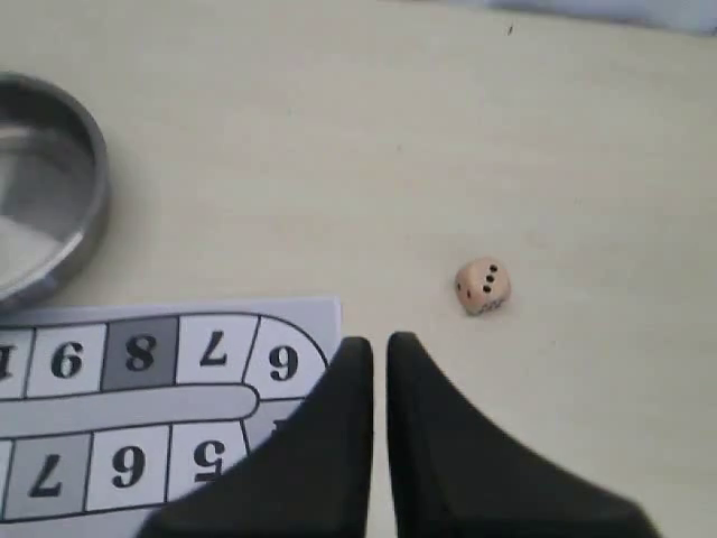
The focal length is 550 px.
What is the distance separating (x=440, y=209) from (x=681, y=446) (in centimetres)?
22.4

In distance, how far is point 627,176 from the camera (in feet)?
1.472

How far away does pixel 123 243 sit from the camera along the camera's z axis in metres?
0.397

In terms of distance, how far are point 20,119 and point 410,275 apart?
317 mm

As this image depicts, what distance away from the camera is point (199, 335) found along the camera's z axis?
372 mm

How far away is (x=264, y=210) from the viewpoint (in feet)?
1.362

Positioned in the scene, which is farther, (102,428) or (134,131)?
(134,131)

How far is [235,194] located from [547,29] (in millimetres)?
326

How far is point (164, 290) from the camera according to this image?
0.384 metres

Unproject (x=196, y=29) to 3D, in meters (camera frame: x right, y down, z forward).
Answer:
(-0.141, -0.190, 0.486)

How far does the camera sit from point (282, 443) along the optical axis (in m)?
0.075

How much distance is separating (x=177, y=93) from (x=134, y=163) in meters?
0.073

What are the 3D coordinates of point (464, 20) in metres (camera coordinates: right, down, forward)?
(0.098, -0.209, 0.512)

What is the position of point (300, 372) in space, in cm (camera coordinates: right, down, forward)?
(-3.8, 8.3, 36.5)

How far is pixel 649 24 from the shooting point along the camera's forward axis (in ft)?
1.712

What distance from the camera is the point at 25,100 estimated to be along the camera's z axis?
1.337 feet

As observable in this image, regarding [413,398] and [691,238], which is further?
[691,238]

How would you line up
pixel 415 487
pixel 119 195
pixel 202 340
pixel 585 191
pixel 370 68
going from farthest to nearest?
pixel 370 68 → pixel 585 191 → pixel 119 195 → pixel 202 340 → pixel 415 487

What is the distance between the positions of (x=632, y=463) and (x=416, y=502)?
345 millimetres

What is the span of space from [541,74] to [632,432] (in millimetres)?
301

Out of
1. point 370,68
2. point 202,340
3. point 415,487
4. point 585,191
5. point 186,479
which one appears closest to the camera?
point 415,487

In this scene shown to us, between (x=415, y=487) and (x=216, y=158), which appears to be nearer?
(x=415, y=487)

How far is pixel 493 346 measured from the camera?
0.380 meters
